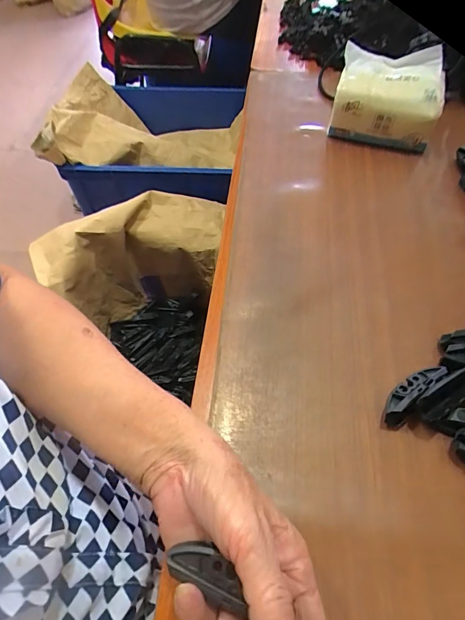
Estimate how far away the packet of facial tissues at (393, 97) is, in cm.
54.4
